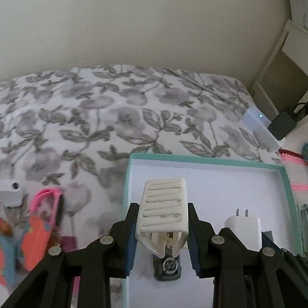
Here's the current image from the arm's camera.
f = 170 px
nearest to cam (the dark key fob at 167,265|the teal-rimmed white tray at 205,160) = The dark key fob
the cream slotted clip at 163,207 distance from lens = 10.7 centimeters
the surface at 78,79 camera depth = 36.2 centimeters
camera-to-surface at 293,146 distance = 34.6 centimeters
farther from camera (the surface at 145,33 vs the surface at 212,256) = The surface at 145,33
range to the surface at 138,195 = 23.6 centimeters
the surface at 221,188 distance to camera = 25.8 centimeters
